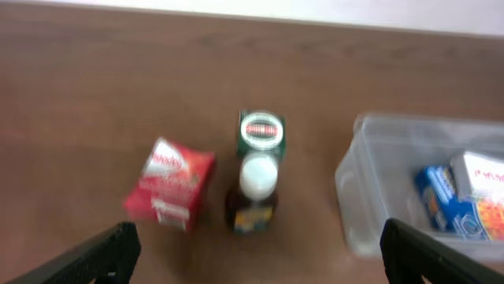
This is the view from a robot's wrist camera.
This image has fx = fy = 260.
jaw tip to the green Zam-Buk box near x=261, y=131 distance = 0.249 m
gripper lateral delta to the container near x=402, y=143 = 0.177 m to the right
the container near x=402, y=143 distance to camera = 0.303 m
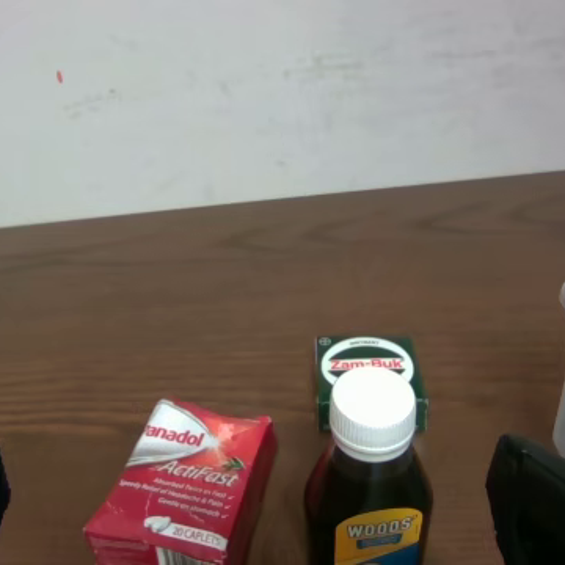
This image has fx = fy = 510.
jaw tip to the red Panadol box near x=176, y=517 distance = 0.160 m
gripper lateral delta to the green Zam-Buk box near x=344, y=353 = 0.071 m to the right
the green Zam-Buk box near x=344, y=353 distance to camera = 0.328 m
